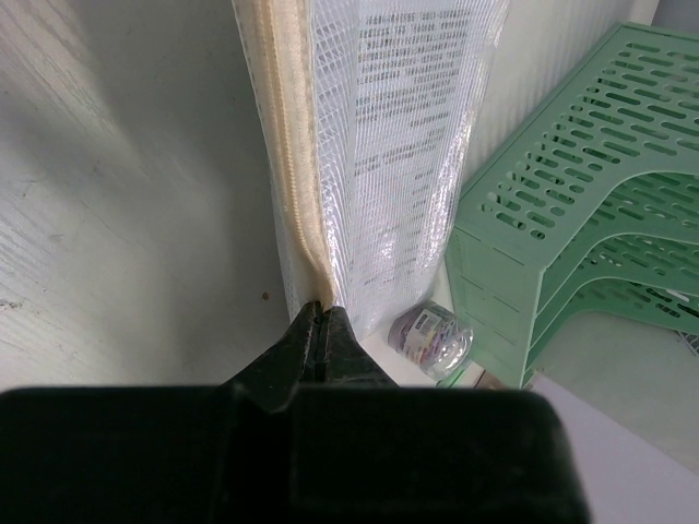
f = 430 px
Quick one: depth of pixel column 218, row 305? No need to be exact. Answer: about 218 millimeters
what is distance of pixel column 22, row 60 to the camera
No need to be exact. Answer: about 116 millimeters
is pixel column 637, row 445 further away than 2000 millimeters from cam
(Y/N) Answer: N
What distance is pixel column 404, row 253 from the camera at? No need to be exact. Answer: about 307 millimeters
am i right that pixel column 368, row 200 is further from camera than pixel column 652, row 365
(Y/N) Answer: N
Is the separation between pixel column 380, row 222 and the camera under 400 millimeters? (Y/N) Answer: Y
